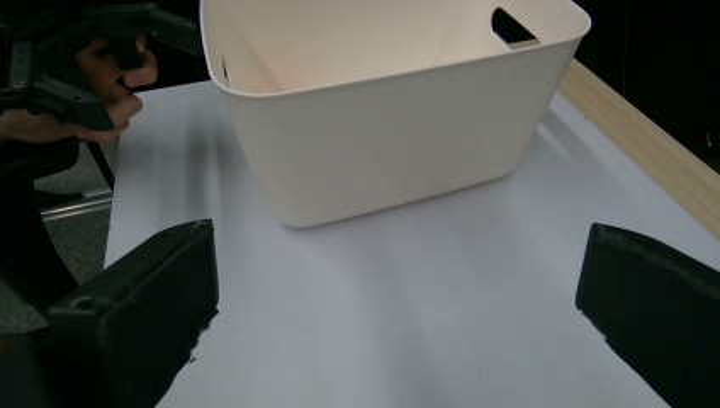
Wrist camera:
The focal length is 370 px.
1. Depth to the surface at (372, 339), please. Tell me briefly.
I'd say 26.4 cm.
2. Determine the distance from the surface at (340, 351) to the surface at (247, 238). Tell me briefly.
Roughly 12.6 cm in a straight line.
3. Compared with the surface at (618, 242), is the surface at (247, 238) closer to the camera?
no
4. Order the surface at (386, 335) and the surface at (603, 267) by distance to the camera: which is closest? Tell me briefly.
That would be the surface at (603, 267).
